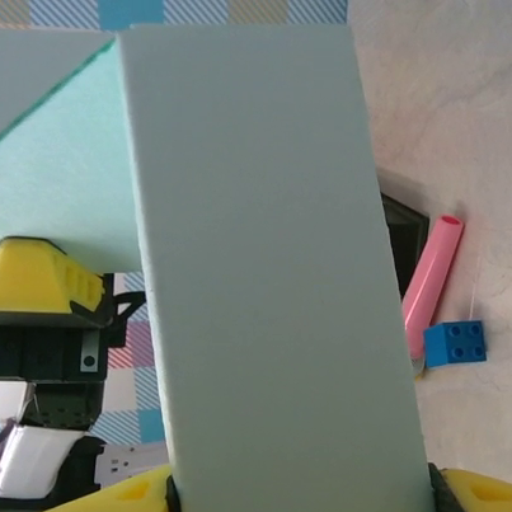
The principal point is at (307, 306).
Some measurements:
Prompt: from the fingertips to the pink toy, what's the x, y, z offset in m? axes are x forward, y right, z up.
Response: (0.331, 0.096, 0.045)

